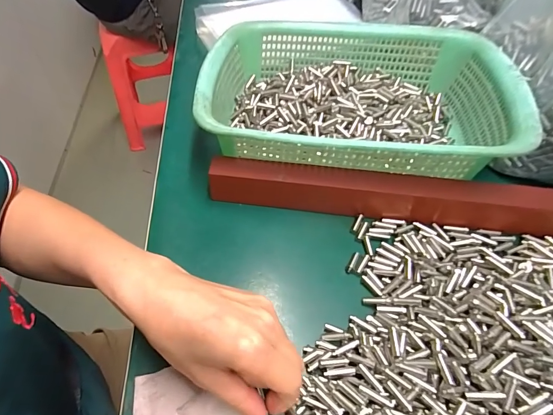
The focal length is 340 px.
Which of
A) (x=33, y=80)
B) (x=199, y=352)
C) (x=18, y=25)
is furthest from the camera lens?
(x=33, y=80)

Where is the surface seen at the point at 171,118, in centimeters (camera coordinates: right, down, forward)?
(-13.5, -11.1, 42.9)

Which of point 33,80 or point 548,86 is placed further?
point 33,80

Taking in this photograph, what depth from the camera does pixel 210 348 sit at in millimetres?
185

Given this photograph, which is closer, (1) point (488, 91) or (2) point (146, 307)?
(2) point (146, 307)

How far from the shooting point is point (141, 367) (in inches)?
9.25

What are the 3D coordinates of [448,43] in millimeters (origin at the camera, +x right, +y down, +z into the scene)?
(190, -183, 434)

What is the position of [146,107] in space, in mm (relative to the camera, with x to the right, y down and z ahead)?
(-571, -432, 1475)

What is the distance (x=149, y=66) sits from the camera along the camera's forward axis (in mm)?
1586

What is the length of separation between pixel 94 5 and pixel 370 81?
109.1 centimetres

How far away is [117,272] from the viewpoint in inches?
8.41

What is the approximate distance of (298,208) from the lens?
344 millimetres

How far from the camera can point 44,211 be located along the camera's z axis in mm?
264

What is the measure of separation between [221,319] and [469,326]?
0.175m

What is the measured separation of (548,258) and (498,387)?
0.453ft

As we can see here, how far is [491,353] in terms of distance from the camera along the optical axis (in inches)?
9.53

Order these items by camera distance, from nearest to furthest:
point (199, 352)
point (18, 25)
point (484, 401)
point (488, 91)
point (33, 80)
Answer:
point (199, 352) → point (484, 401) → point (488, 91) → point (18, 25) → point (33, 80)

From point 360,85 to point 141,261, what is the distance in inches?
13.26

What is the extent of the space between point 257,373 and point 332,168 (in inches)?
8.11

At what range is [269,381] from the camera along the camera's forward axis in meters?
0.189

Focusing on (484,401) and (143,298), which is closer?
(143,298)

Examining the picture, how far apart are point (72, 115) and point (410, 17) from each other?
1.441 m

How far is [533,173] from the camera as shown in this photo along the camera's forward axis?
37.3 cm
